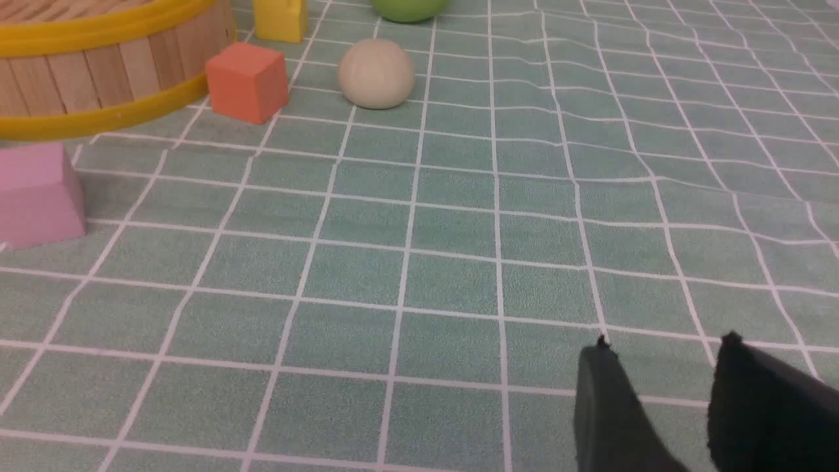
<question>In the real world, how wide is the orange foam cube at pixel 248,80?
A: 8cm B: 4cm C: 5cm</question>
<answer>C</answer>
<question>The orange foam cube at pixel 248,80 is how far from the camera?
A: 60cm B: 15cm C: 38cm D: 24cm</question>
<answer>C</answer>
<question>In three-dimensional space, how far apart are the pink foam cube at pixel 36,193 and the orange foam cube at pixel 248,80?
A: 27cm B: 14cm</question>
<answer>B</answer>
